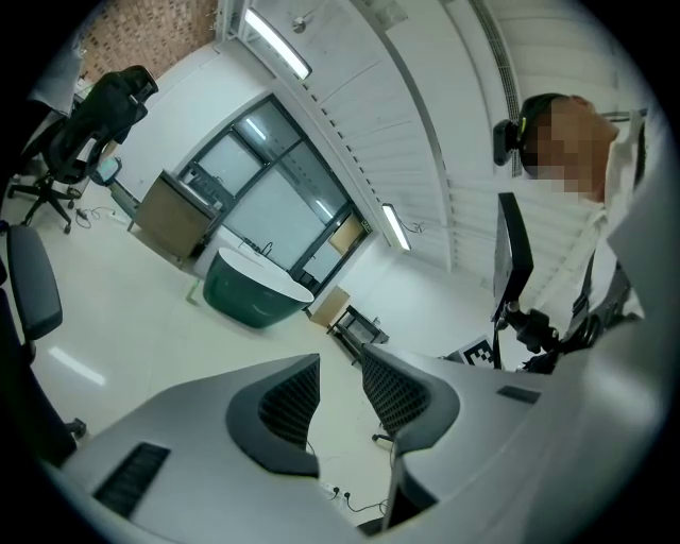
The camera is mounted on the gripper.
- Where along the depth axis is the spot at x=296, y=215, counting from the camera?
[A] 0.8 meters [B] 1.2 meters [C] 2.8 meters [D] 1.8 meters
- C
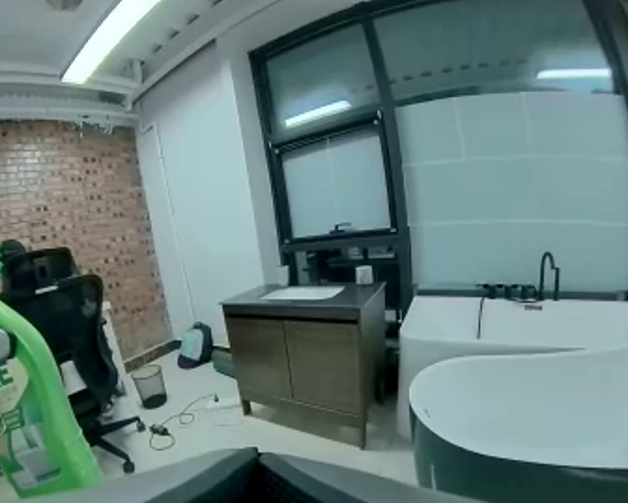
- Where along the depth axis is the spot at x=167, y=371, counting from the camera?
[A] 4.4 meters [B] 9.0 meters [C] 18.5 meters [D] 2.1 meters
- D
